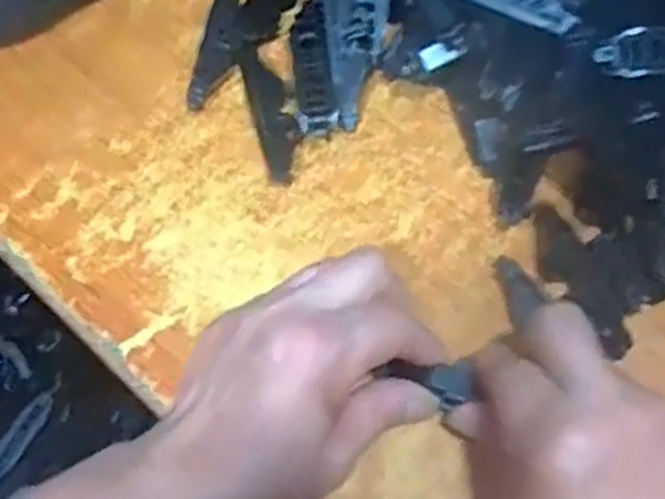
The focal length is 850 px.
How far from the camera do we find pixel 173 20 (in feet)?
1.54

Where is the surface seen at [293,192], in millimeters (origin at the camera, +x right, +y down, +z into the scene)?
(-17, -28, 420)

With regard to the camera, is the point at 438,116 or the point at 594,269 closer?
the point at 594,269

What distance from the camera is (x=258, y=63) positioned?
1.466 ft

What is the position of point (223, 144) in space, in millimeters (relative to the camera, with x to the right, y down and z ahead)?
(-53, -52, 433)

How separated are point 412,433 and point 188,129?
19.1cm

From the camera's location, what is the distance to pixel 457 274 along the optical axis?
0.40 metres

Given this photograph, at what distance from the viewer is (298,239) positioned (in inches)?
16.08

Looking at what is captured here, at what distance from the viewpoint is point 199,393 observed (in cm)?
32.7

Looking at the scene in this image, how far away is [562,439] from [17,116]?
12.47 inches

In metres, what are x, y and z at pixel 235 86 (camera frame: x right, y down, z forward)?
(-0.048, -0.083, 0.444)

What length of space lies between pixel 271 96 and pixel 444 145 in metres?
0.09

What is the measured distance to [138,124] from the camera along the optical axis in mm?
440

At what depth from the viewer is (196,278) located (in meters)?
0.40

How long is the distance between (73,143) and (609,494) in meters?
0.30

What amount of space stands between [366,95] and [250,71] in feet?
0.20

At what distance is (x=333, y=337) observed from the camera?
1.022ft

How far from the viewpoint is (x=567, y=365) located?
29.9 cm
